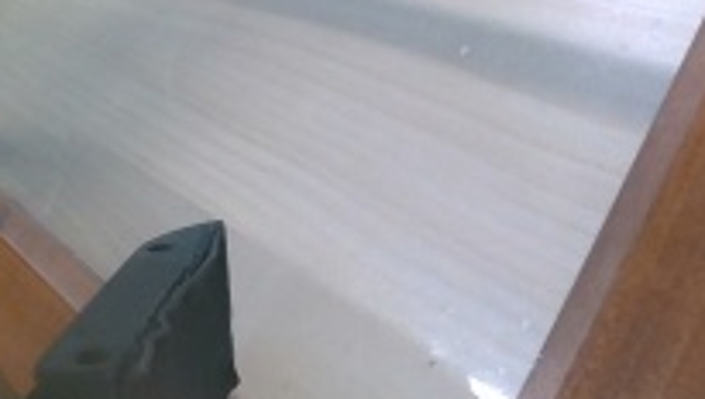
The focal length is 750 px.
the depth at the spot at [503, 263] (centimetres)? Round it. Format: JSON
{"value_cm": 17}
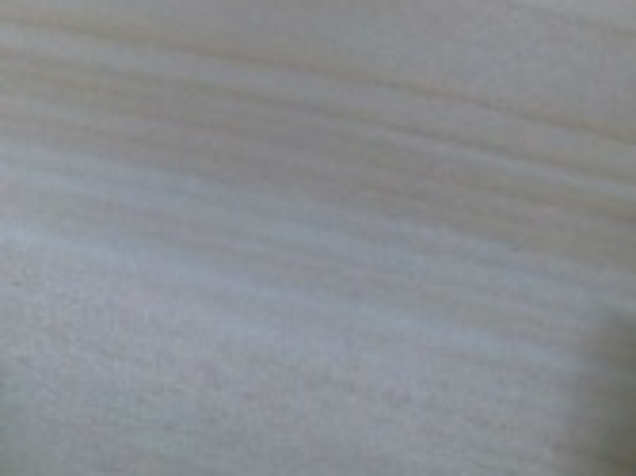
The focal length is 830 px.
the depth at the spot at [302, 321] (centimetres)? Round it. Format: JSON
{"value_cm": 10}
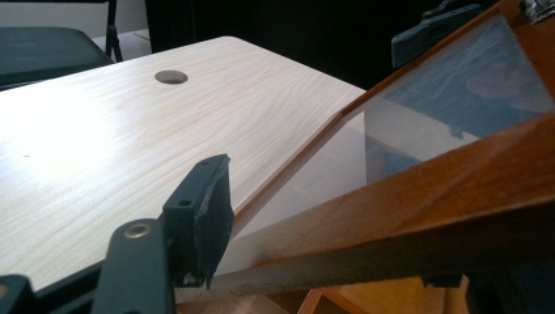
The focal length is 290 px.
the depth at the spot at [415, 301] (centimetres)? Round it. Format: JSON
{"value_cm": 23}
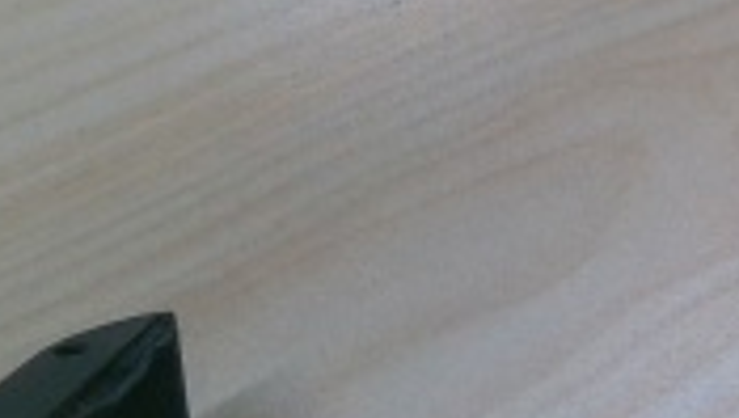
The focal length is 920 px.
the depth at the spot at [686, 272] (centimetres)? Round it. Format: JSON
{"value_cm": 11}
